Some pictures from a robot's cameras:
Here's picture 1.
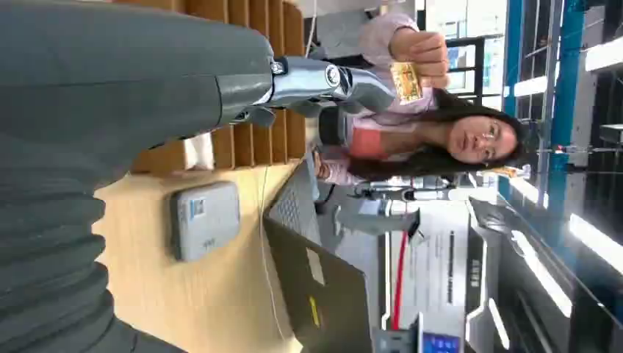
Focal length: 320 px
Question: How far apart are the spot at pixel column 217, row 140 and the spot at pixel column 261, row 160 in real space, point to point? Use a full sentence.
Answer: Measured in 3D, the distance from the spot at pixel column 217, row 140 to the spot at pixel column 261, row 160 is 2.9 in.

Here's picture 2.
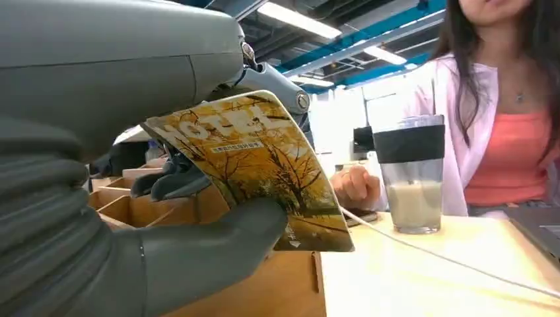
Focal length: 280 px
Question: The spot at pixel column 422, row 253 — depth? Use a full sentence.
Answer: The spot at pixel column 422, row 253 sits 12.4 in from the camera.

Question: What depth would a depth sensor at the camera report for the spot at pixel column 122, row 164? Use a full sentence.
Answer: The depth at the spot at pixel column 122, row 164 is 35.8 in.

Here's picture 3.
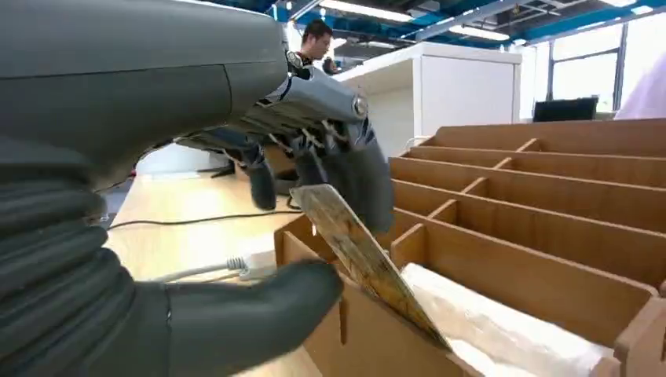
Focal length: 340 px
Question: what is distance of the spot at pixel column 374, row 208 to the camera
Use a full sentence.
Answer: The spot at pixel column 374, row 208 lies at roughly 5.2 in from the camera.

